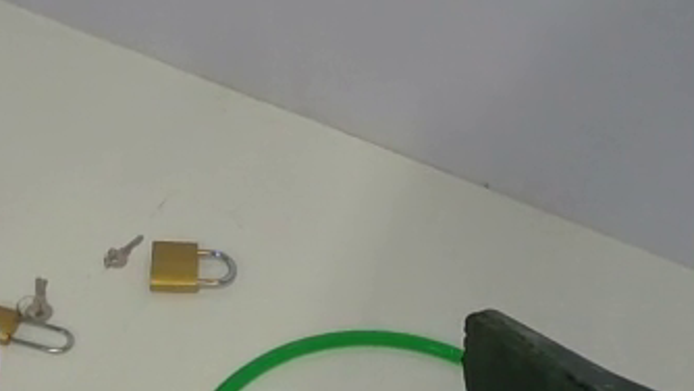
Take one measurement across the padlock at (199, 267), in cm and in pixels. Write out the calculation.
Real size ≈ 7.4 cm
Opposite edges: (150, 267), (235, 267)
Size in pixels = 235 - 150 = 85 px
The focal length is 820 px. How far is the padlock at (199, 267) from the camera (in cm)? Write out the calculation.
Distance from the camera = focal length × real size / size in pixels = 820 × 7.4 / 85 = 71.4 cm
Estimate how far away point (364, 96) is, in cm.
79.7
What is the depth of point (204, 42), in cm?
85.1
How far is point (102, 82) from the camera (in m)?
0.866
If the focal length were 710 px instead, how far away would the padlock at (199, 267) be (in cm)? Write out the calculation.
Distance from the camera = focal length × real size / size in pixels = 710 × 7.4 / 85 = 61.8 cm
